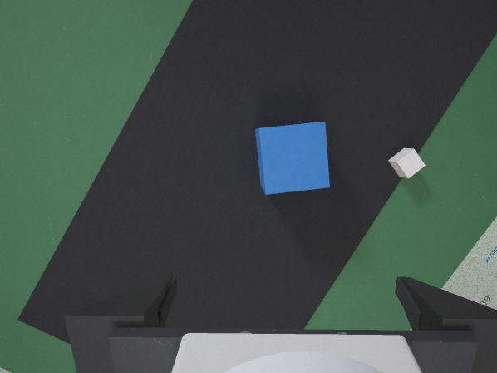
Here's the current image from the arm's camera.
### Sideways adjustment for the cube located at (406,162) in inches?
Approximately 5.5 inches to the right.

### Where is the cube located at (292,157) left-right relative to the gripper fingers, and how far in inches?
Roughly 0.6 inches to the right for the cube located at (292,157).

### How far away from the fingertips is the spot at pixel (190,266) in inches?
10.1 inches.

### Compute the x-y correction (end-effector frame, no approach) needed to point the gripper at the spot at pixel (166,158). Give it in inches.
Approximately 4.6 inches to the left and 0.1 inches up.

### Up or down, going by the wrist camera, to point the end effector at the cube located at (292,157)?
Up, in its own frame.

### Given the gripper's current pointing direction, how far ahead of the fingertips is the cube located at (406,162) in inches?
Roughly 9.0 inches.

